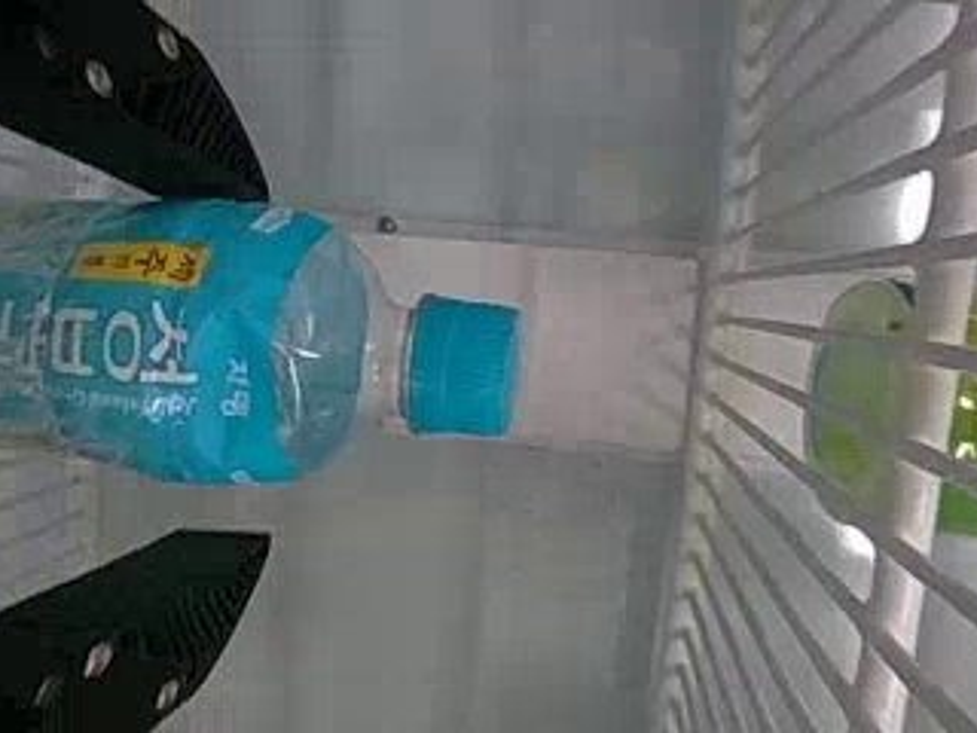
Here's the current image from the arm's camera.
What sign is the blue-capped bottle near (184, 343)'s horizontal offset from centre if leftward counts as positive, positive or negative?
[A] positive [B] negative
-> [A] positive
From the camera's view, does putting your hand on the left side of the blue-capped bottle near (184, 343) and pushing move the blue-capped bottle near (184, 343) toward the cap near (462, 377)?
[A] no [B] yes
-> [B] yes
